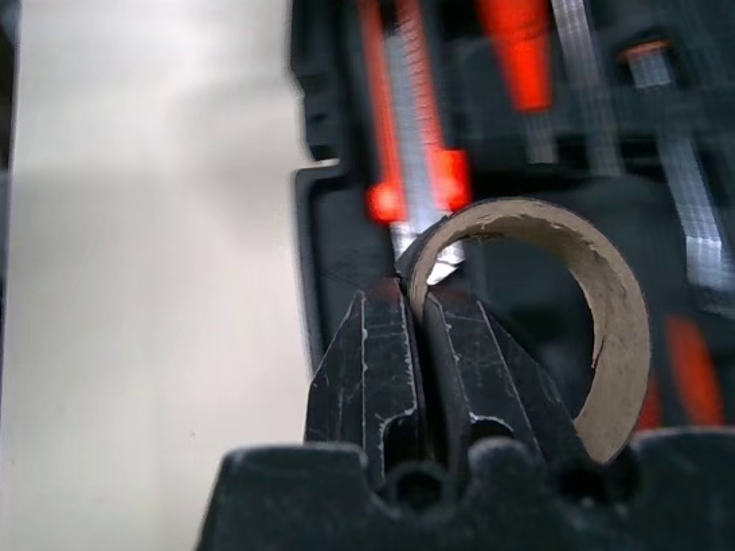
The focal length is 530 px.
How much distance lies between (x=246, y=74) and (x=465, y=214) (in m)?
0.146

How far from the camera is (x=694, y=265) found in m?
0.158

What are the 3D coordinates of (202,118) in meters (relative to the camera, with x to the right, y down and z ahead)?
(-0.064, -0.061, 0.206)

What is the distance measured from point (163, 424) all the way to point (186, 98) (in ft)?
0.410

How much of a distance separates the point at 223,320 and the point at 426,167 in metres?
0.084

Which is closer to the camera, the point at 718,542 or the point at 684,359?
the point at 718,542

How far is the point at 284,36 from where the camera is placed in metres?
0.219

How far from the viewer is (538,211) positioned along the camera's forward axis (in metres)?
0.101

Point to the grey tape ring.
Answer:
[616, 303]

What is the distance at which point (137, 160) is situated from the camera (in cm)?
20.0

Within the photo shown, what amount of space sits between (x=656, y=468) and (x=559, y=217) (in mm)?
57

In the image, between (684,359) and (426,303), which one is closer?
(426,303)

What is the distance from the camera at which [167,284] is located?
0.598 ft

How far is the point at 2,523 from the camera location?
156 mm

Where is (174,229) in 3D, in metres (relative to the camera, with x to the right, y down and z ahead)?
(-0.069, -0.017, 0.190)

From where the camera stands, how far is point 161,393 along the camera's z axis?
16.9cm

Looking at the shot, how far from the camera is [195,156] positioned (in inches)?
7.88
